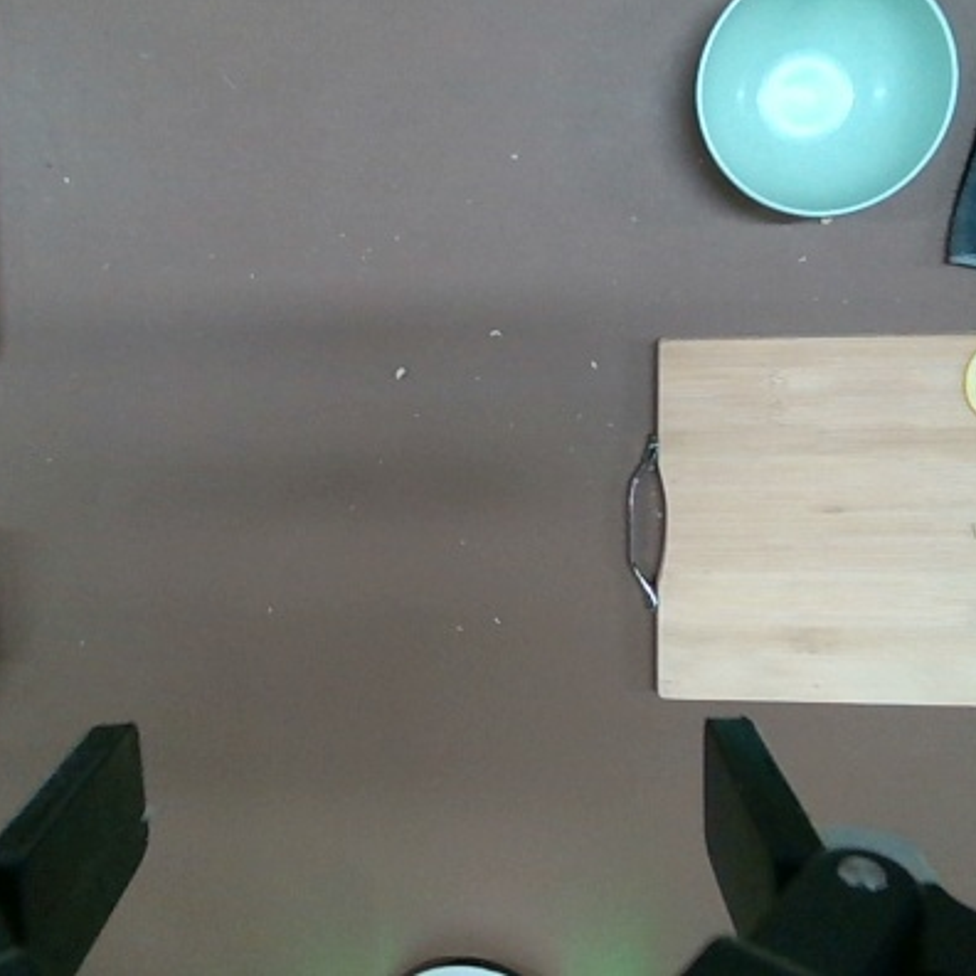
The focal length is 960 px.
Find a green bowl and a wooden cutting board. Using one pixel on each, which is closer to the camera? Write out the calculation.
Green bowl: pixel (831, 62), depth ≈ 53.0 cm
Wooden cutting board: pixel (863, 538), depth ≈ 58.4 cm
Comparison: 53.0 < 58.4
Closer to the camera: green bowl
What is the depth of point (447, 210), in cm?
58.5
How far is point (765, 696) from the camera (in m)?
0.61
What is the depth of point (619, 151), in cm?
56.6
